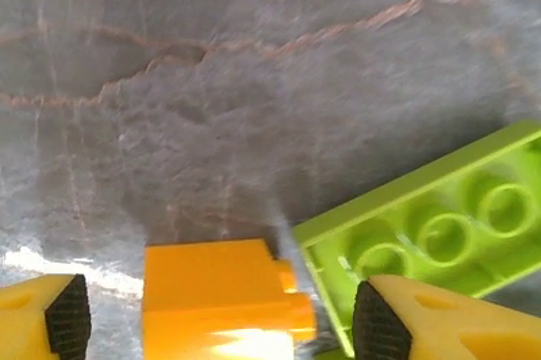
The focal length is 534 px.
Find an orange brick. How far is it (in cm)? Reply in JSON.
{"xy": [208, 284], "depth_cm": 10.7}
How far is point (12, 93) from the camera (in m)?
0.121
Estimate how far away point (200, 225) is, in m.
0.129
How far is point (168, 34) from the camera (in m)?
0.122
